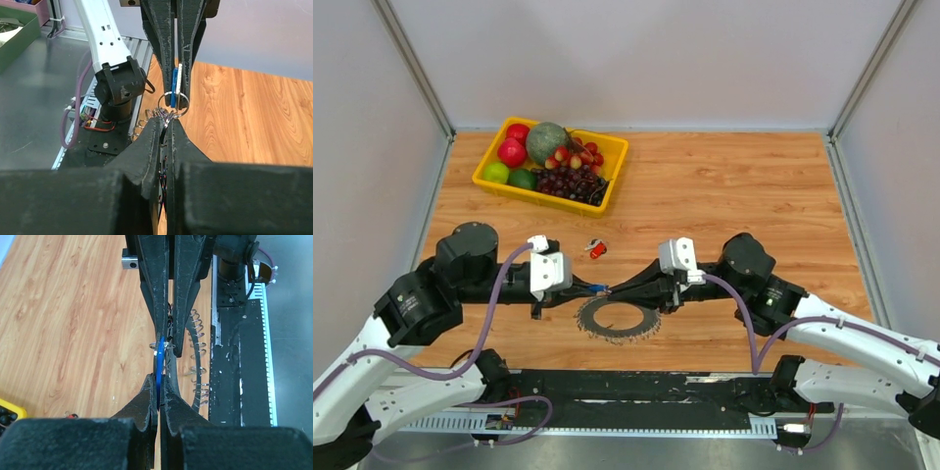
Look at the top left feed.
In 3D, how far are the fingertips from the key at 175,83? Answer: 2.9 centimetres
